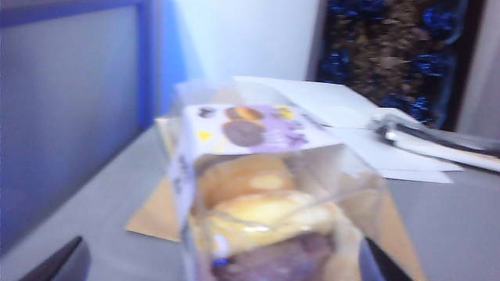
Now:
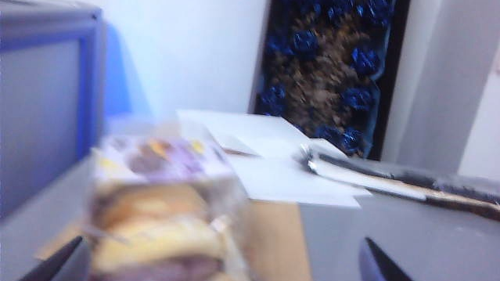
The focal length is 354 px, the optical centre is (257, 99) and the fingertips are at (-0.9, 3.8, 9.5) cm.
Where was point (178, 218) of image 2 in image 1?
[290, 194]
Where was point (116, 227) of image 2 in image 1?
[225, 205]
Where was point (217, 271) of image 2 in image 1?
[334, 254]
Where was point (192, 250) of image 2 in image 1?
[312, 229]
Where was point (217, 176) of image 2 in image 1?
[323, 147]
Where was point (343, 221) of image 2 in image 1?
[432, 198]
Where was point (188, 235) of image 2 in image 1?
[306, 212]
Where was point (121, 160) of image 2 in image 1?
[216, 131]
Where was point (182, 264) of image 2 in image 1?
[302, 246]
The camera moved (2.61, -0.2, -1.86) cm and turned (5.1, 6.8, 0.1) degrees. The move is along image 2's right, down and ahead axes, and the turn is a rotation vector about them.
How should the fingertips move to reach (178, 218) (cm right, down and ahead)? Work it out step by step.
Same point in image 1: (290, 194)
Lens distortion: small
Corrected for the turn = (290, 194) rotated by (-5.1, -6.8, -0.1) degrees = (248, 228)
Shift in x = 248 − 178 = 70 px
Pixels from centre = 248 − 257 = -9 px
Depth = (focal length × move right − pixels from centre × move ahead) / shift = (354 × 2.61 − (-9) × (-1.86)) / 70 = (923.94 − 16.74) / 70 = 907.2 / 70 = 13.0 cm
Right of the camera = (x − centre x) × depth / focal length = (178 − 257) × 13.0 / 354 = -2.9 cm
Down from the camera = (y − centre y) × depth / focal length = (218 − 99) × 13.0 / 354 = 4.4 cm
Offset = (right, down, depth) − fingertips = (-2.9, 4.4, 13.0) − (-0.9, 3.8, 9.5) = (-2.0, 0.6, 3.5) cm
Between the fingers? no
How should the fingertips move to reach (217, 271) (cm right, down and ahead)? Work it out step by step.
Same point in image 1: (334, 254)
Lens distortion: small
Corrected for the turn = (334, 254) rotated by (-5.1, -6.8, -0.1) degrees = (294, 290)
Shift in x = 294 − 217 = 77 px
Pixels from centre = 294 − 257 = 37 px
Depth = (focal length × move right − pixels from centre × move ahead) / shift = (354 × 2.61 − 37 × (-1.86)) / 77 = (923.94 − (-68.82)) / 77 = 992.76 / 77 = 12.9 cm
Right of the camera = (x − centre x) × depth / focal length = (217 − 257) × 12.9 / 354 = -1.5 cm
Down from the camera = (y − centre y) × depth / focal length = (271 − 99) × 12.9 / 354 = 6.3 cm
Offset = (right, down, depth) − fingertips = (-1.5, 6.3, 12.9) − (-0.9, 3.8, 9.5) = (-0.6, 2.5, 3.4) cm
Between the fingers? no
